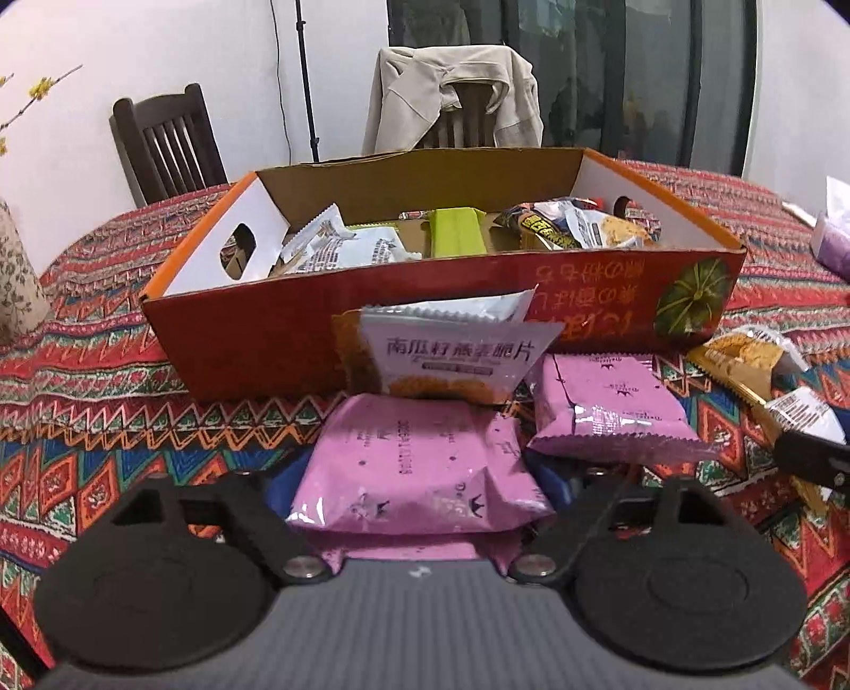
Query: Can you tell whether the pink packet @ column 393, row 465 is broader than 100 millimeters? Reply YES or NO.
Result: NO
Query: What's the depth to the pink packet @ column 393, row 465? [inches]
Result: Approx. 4.8 inches
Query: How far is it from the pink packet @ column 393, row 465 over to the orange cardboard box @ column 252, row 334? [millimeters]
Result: Approx. 92 millimeters
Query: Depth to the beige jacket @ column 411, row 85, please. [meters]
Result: Approx. 0.999 meters
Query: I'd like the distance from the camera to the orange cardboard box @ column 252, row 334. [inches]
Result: Approx. 6.6 inches
